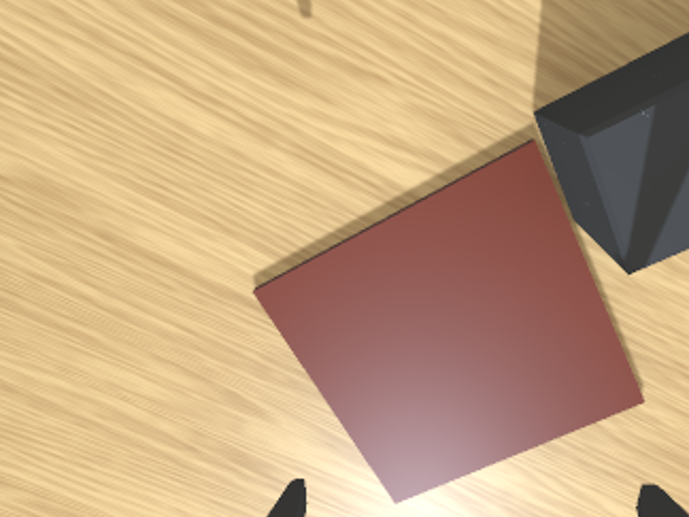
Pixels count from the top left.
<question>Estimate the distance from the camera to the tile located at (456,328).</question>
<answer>~203mm</answer>
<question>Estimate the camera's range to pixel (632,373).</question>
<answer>~202mm</answer>
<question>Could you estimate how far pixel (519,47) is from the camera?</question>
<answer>~181mm</answer>
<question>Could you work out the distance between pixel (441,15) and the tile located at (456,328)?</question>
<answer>~93mm</answer>
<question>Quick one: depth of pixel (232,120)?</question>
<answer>~195mm</answer>
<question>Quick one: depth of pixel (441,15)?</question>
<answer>~181mm</answer>
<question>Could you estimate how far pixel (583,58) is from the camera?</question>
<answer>~180mm</answer>
